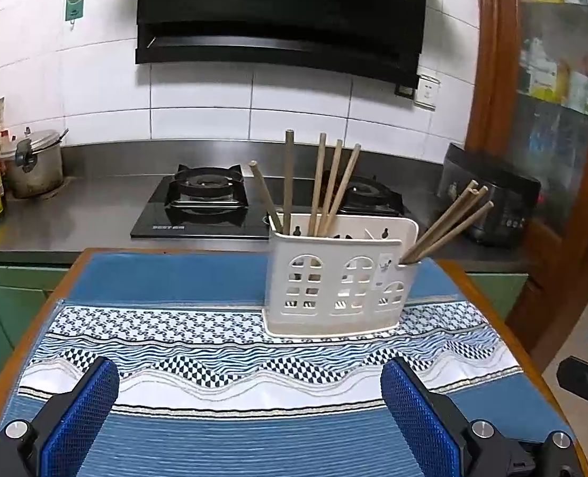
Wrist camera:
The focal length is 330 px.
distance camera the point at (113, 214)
approx. 72.1 centimeters
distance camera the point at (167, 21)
approx. 74.3 centimeters
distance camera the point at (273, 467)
approx. 24.3 centimeters
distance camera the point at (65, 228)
approx. 63.8 centimeters
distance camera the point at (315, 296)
approx. 37.9 centimeters
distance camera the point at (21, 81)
approx. 75.9 centimeters
